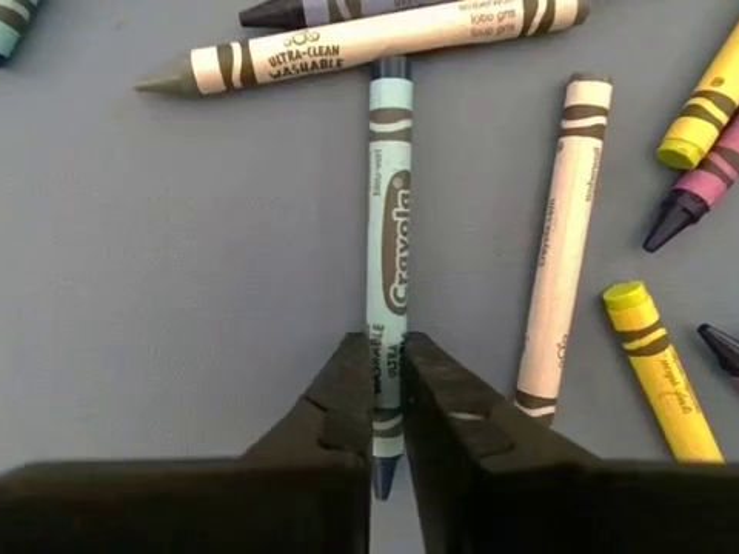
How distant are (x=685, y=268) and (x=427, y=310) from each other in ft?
0.187

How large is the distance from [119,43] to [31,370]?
69mm

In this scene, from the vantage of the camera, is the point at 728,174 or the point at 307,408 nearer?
the point at 307,408

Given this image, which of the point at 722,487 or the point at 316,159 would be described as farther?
the point at 316,159

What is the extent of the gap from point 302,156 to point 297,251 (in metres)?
0.019

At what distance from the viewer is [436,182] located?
10.4 cm

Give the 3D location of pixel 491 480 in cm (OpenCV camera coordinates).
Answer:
(1.4, 2.4, 5.9)

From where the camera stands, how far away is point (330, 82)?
0.100 m

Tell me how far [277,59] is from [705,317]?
0.106 metres

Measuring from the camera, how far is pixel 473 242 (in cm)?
10.6

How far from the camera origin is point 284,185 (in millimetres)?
101

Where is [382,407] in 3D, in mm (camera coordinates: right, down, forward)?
(3, 27, 103)

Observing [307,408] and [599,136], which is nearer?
[307,408]

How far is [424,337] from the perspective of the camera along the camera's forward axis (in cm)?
10.2

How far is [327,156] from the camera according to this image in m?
0.102

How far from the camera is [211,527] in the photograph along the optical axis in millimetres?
35

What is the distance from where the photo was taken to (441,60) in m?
0.102

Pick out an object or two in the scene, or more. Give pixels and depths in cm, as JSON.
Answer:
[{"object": "light blue crayon", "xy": [388, 231], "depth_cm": 10.0}]
